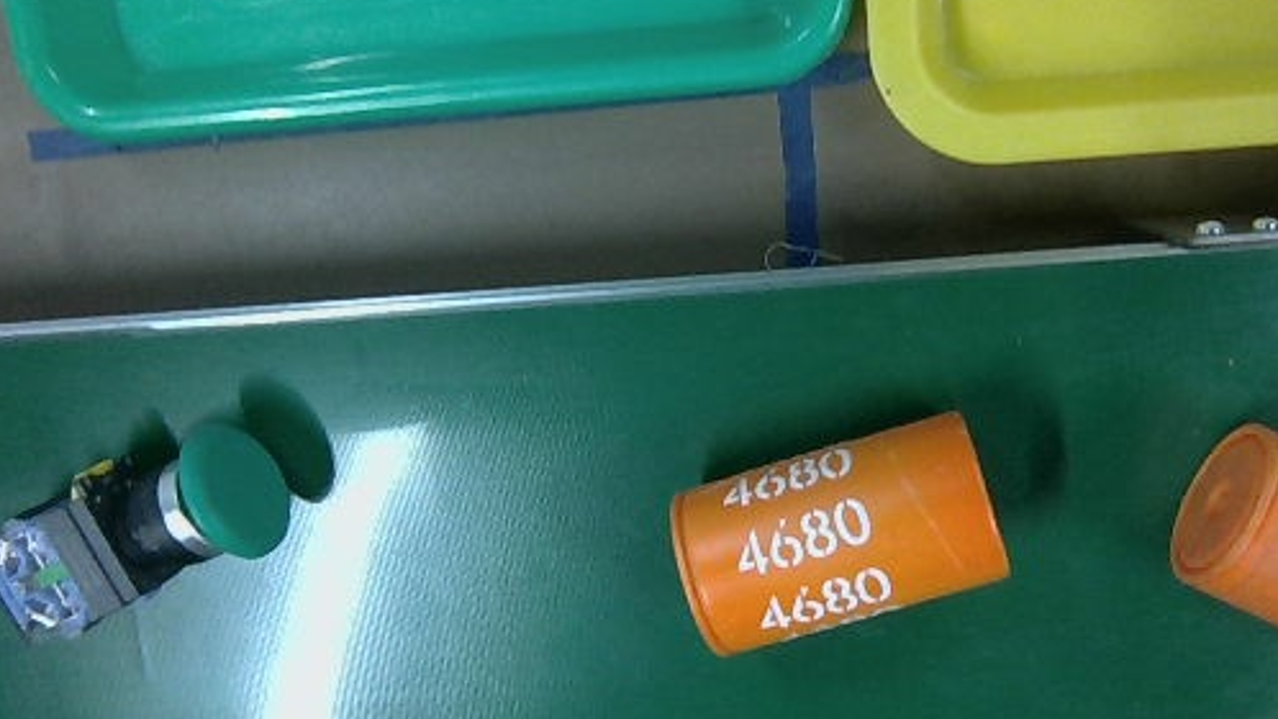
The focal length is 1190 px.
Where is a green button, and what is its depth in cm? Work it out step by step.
Location: (234, 496)
Edges: (185, 444), (282, 540)
Size in the image = sqrt((282 - 185)**2 + (540 - 444)**2) = 136 px
Actual size ~ 3.7 cm
Distance = focal length * actual size / size in the image = 1190 * 3.7 / 136 = 32.4 cm
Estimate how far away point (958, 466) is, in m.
0.300
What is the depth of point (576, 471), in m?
0.338
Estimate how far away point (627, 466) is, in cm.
33.7
